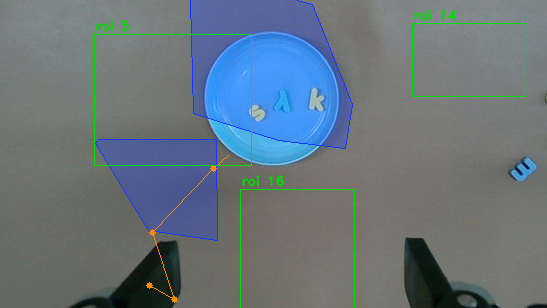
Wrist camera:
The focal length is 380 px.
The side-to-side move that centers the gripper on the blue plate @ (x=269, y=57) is 6.2 cm to the left.
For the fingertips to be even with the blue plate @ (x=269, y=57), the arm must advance 41.6 cm.
